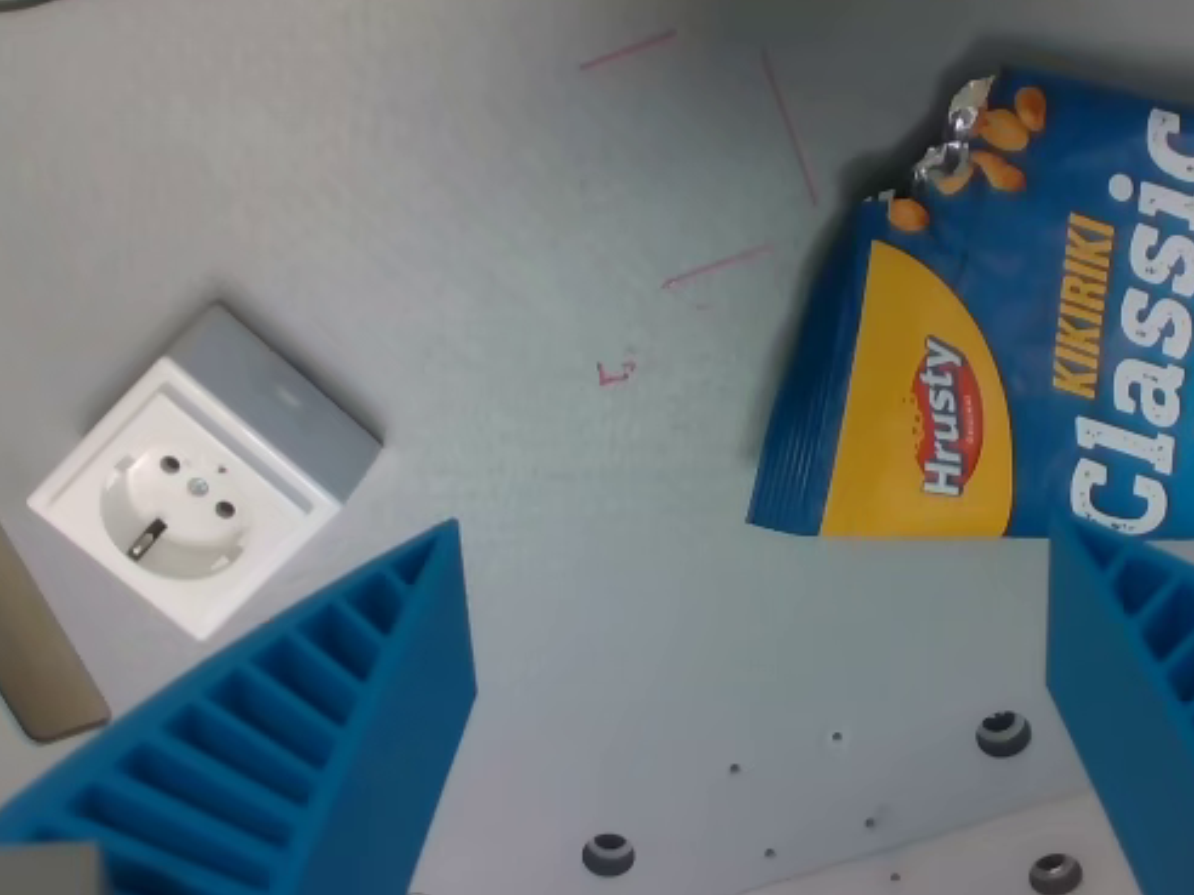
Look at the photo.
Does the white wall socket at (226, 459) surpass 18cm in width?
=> no
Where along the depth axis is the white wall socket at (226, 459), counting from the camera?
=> 15.9in
